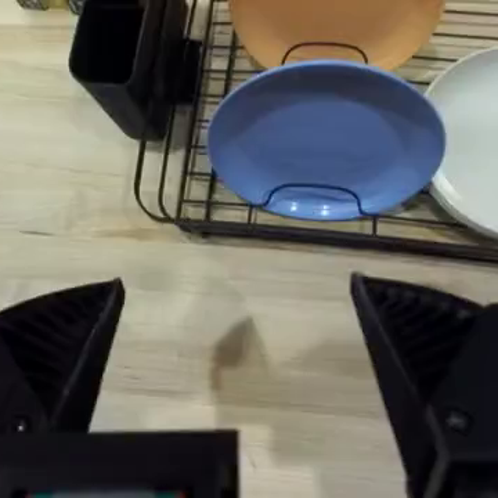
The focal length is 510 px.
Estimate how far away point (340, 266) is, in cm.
45.2
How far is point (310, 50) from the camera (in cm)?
46.3
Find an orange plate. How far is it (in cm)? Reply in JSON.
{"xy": [388, 26], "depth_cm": 44.6}
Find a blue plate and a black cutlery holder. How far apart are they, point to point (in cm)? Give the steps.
Blue plate: pixel (327, 132), depth ≈ 38.8 cm
Black cutlery holder: pixel (121, 60), depth ≈ 44.0 cm
Difference across the image ≈ 18.5 cm
Depth difference = 44.0 − 38.8 = 5.2 cm
Straight-line distance = √(difference across the image² + depth difference²) = √(18.5² + 5.2²) = 19.2 cm
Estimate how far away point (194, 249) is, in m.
0.466
